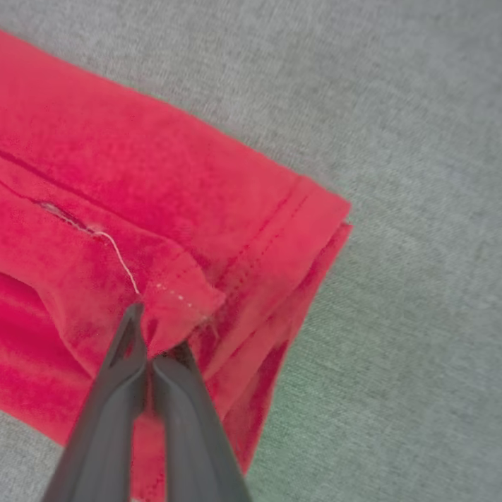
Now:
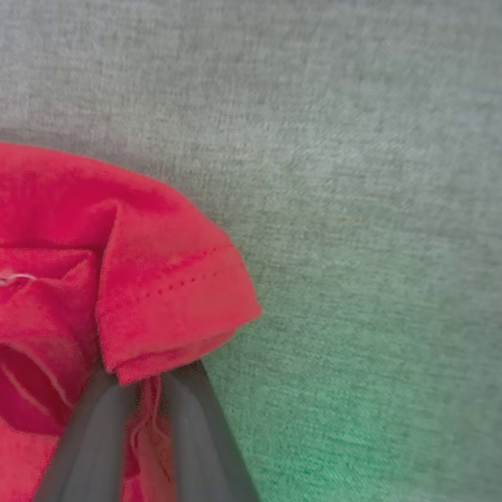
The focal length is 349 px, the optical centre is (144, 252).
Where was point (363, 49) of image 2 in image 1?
[387, 106]
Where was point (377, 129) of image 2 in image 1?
[386, 154]
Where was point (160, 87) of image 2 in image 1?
[260, 91]
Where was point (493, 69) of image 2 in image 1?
[458, 138]
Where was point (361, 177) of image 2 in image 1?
[371, 180]
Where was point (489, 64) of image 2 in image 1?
[456, 135]
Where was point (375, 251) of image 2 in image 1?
[371, 228]
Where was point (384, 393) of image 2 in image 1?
[359, 325]
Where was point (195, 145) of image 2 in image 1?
[273, 132]
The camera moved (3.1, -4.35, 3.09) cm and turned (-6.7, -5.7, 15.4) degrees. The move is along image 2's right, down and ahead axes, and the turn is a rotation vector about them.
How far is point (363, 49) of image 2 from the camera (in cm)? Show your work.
In image 1: (387, 106)
Lens distortion: too large to triangulate
Depth by eye: about 7.4 cm
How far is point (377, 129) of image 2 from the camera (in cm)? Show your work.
In image 1: (386, 154)
Lens distortion: small
With the camera's turn undone = (386, 154) rotated by (6.7, 5.7, -15.4) degrees = (410, 24)
Shift in y = 24 - 129 = -105 px
Pixels from centre = 24 - 252 = -228 px
Depth = (focal length * move down - pixels from centre * move ahead) / shift = (349 * (-4.35) - (-228) * 3.09) / (-105) = (-1518.15 - (-704.52)) / (-105) = -813.63 / (-105) = 7.7 cm
